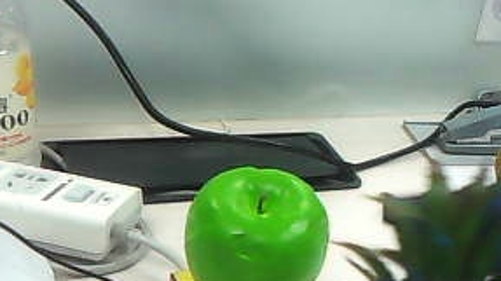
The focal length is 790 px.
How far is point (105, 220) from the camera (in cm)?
52.5
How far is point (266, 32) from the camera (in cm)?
76.1
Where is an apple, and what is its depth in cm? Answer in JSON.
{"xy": [255, 229], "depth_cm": 40.7}
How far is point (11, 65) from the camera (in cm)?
57.4
